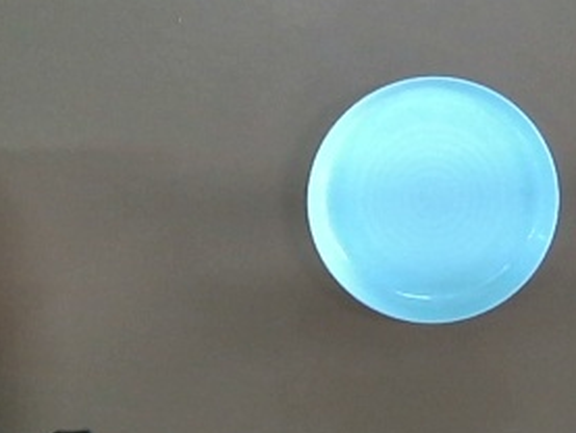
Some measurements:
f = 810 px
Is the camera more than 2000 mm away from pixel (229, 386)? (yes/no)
no

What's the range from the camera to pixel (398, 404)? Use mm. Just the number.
640

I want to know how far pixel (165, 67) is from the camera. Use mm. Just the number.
606

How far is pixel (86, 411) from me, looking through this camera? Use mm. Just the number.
669

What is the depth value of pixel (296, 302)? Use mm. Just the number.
632

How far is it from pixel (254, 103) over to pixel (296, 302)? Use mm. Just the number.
157

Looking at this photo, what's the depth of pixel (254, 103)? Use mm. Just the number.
604

